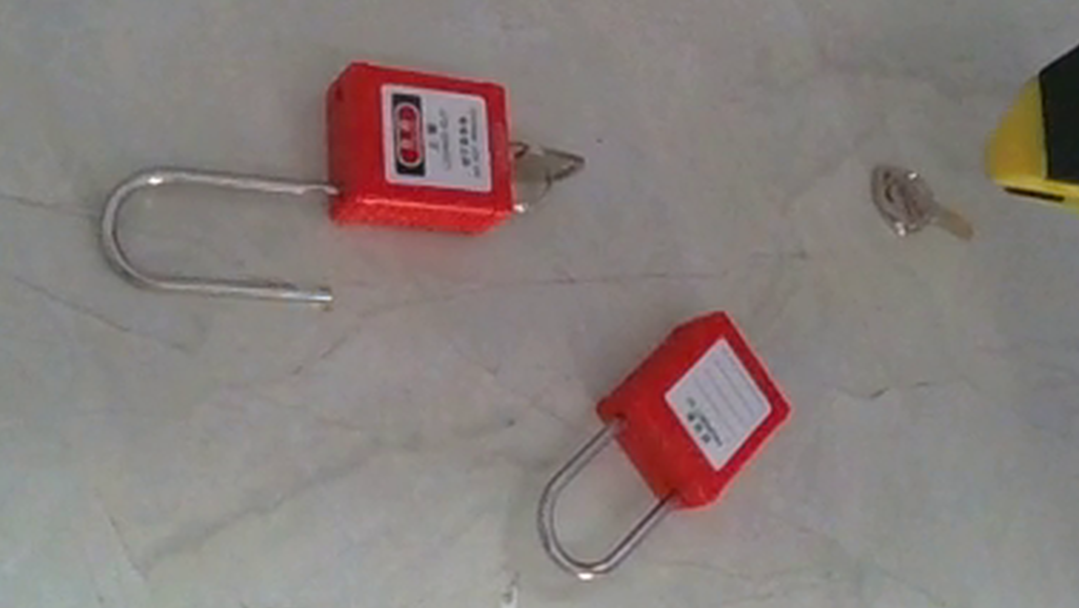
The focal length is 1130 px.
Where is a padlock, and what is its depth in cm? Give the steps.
Location: (700, 406)
Opposite edges: (605, 400), (704, 503)
Span in the image = sqrt((704 - 605)**2 + (503 - 400)**2) = 143 px
True span ~ 3.9 cm
Depth = focal length * true span / span in the image = 1130 * 3.9 / 143 = 30.8 cm
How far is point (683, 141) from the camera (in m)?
0.37
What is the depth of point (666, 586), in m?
0.32
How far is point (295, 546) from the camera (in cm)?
26.8
